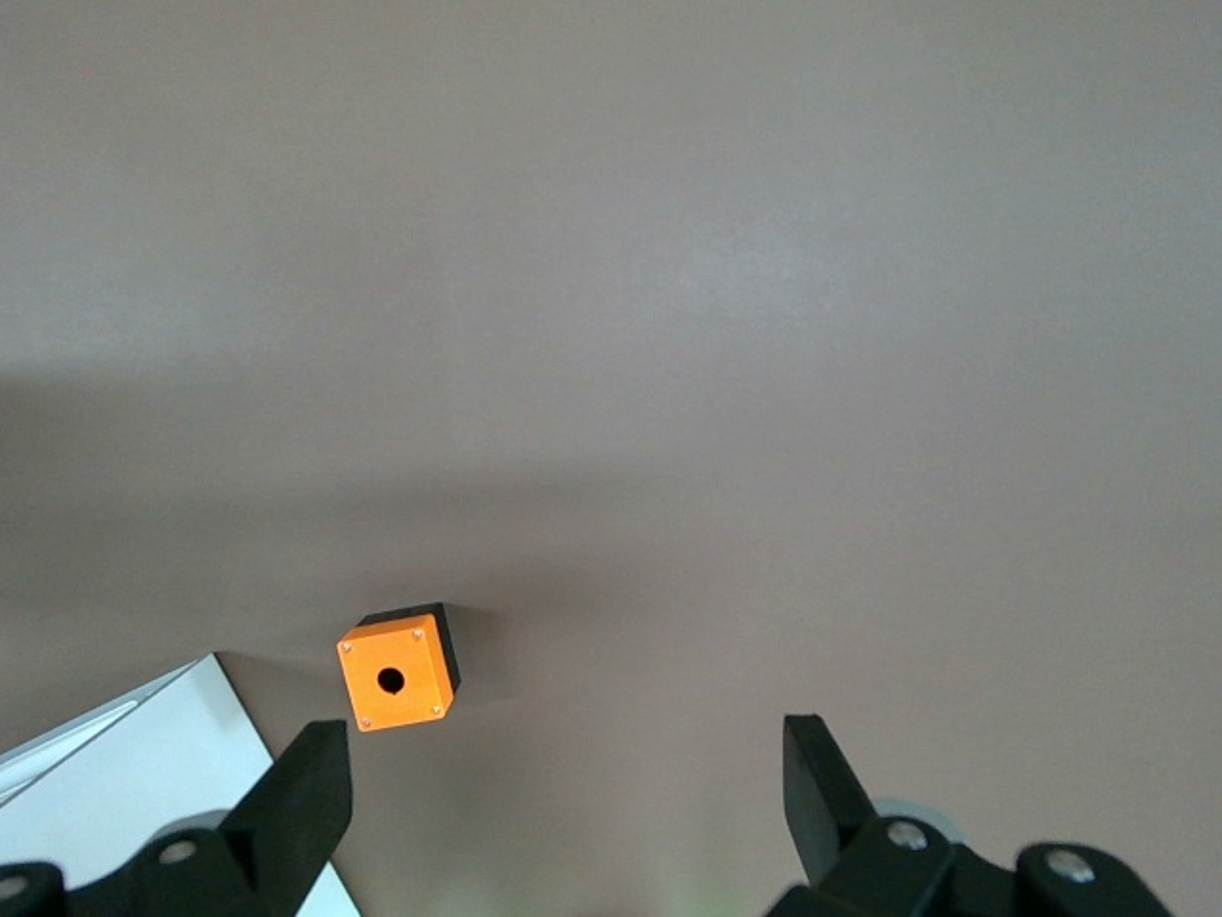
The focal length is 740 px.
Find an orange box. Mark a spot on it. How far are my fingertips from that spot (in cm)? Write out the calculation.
Where the fingertips would meet: pixel (566, 730), depth ≈ 16.4 cm
Orange box: pixel (396, 658), depth ≈ 58.3 cm
Forward = object depth - fingertip depth = 58.3 - 16.4 = 41.9 cm
Right of the fingertips ≈ -16.3 cm
Down from the fingertips ≈ 9.6 cm
Distance = √(forward² + right² + down²) = √(41.9² + (-16.3)² + 9.6²) = 46.0 cm
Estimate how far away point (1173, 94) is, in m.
0.570
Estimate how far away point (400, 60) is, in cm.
57.9
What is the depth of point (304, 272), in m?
0.604
